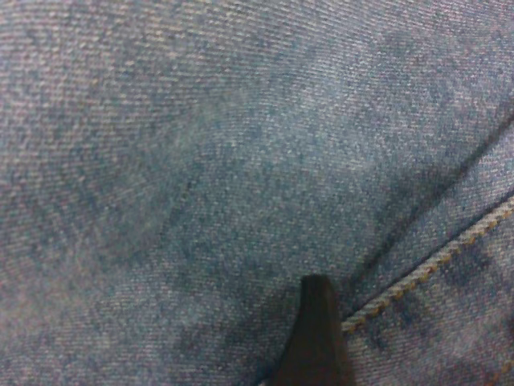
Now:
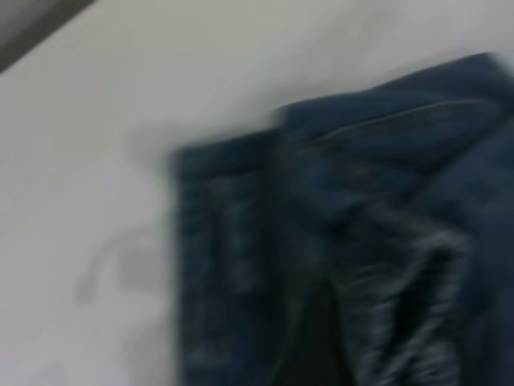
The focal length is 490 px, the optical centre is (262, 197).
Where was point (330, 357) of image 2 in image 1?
on the gripper
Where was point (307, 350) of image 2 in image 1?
on the gripper
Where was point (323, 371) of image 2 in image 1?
on the gripper
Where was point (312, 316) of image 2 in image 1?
on the gripper
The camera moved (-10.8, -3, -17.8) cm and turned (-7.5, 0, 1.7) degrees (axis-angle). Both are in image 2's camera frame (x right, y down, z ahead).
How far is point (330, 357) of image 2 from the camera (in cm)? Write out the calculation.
Match in image 1: it moves with the camera, so can't triangulate
Depth ~ 8.9 cm
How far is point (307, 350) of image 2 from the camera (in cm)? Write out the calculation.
Match in image 1: it moves with the camera, so can't triangulate
Depth ~ 9.2 cm
